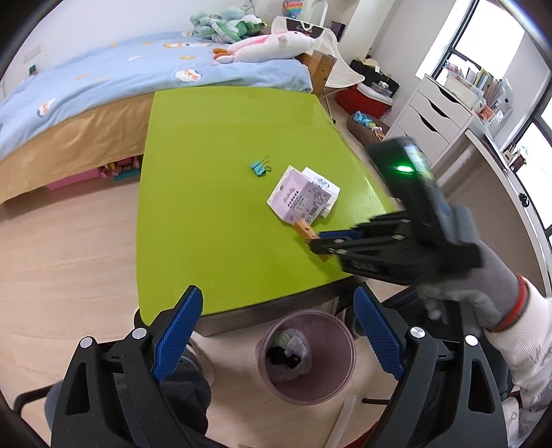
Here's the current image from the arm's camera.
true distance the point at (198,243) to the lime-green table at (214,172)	12.9cm.
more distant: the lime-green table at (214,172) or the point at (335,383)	The point at (335,383).
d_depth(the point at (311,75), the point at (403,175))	45.1cm.
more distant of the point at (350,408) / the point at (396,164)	The point at (350,408).
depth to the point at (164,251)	23.4cm.
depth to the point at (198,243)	25.0cm.
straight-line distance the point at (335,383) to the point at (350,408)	24.5cm.
